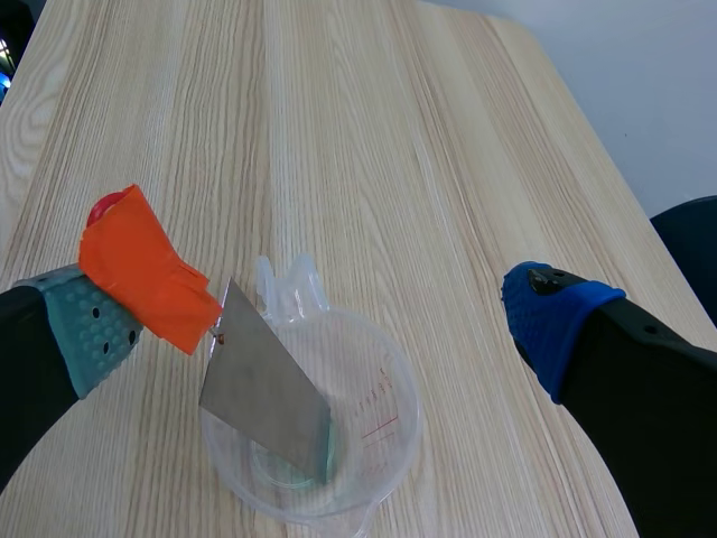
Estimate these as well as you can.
Prompt: Measured from the camera, is the point at x=564, y=186 farther than the point at x=303, y=165?
Response: yes

Prompt: Which is further off, the point at x=207, y=164 or the point at x=267, y=478?
Response: the point at x=207, y=164

Prompt: How far is the point at x=371, y=295 from me, looking through this camera?
Response: approximately 31.8 cm

Prompt: The point at x=104, y=288 closer than 4 cm to the lens?
Response: no

Prompt: the depth at the point at x=261, y=68?
Response: approximately 43.3 cm

Prompt: The point at x=261, y=68 is how far from the point at x=564, y=186?
Response: approximately 32.8 cm

Prompt: What's the distance between the point at x=104, y=288 and the point at x=267, y=478?
Response: approximately 18.3 cm

